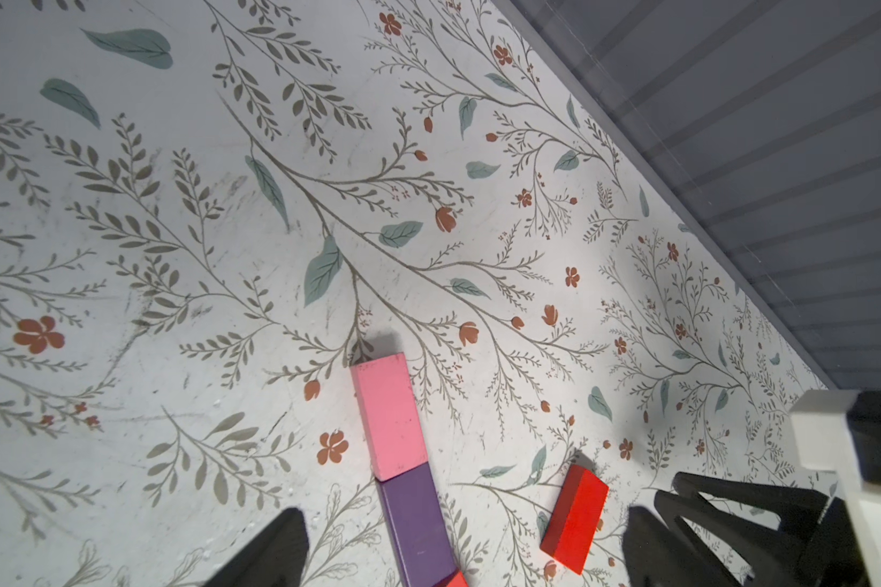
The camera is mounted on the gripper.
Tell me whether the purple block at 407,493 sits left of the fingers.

yes

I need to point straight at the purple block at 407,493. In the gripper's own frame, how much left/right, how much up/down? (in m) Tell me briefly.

Move 0.030 meters to the left and 0.078 meters down.

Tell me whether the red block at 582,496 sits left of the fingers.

no

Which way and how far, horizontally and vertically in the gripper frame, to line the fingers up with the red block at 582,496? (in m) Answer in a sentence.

The gripper should go 0.084 meters to the right and 0.128 meters down.

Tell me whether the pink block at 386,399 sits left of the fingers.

yes

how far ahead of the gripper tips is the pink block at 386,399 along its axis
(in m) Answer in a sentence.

For the fingertips to be even with the pink block at 386,399, the arm must advance 0.094 meters.

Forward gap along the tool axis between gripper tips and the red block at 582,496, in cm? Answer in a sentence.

Ignoring sideways offset, the red block at 582,496 is ahead of the fingertips along the approach axis by 11.0 centimeters.

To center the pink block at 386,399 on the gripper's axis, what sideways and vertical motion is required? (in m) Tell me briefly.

Go 0.041 meters to the left and 0.036 meters down.

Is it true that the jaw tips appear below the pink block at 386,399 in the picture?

Yes.

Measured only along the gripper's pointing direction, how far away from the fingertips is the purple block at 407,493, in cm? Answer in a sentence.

The fingertips would draw level with the purple block at 407,493 after a forward move of 7.2 centimeters.

